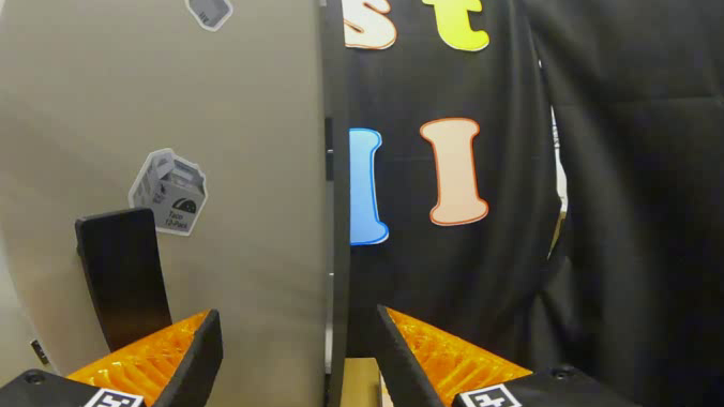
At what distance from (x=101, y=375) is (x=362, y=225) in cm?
72.5

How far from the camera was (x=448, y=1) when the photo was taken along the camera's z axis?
2.861 ft

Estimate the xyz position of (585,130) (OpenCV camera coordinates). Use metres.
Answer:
(0.602, -0.191, 0.736)

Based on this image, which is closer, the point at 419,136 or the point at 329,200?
the point at 329,200

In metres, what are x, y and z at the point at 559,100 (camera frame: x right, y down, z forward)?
(0.587, -0.308, 0.819)

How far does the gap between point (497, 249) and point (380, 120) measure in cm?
51.5

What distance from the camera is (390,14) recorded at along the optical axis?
84.5 cm

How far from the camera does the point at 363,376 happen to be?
0.757m

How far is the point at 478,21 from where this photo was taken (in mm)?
891

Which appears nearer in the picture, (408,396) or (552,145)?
(408,396)

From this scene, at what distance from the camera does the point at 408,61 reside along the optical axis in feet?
2.805

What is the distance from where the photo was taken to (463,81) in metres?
0.881

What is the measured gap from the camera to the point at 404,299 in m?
0.875

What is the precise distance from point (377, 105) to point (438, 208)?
340mm

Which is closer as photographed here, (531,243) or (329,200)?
(329,200)

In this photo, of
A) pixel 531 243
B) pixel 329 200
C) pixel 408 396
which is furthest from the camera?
pixel 531 243

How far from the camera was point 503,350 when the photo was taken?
0.920m

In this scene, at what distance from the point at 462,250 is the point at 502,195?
0.669 feet

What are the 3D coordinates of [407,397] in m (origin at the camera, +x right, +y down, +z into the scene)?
(0.019, 0.074, 0.097)

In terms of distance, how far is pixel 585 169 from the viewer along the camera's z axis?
2.471ft

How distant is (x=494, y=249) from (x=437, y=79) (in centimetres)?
55.1

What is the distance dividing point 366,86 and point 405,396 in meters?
0.846

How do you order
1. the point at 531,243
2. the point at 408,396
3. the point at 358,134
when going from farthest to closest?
the point at 531,243 → the point at 358,134 → the point at 408,396
